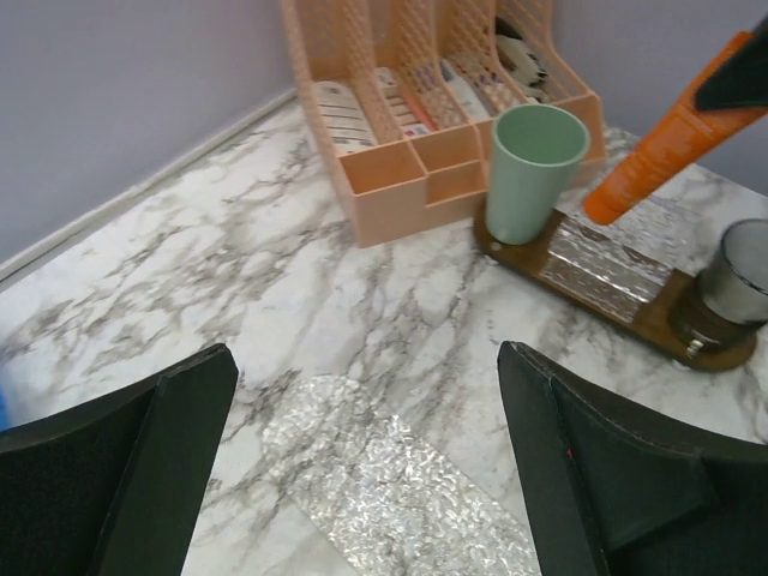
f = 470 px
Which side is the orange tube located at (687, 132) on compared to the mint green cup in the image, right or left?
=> right
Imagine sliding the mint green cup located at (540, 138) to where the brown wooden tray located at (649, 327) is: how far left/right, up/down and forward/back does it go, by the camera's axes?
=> right by 4.1 in; down by 7.5 in; back by 0.4 in
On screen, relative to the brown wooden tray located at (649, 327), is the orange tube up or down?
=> up
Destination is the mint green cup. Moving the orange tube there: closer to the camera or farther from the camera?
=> farther
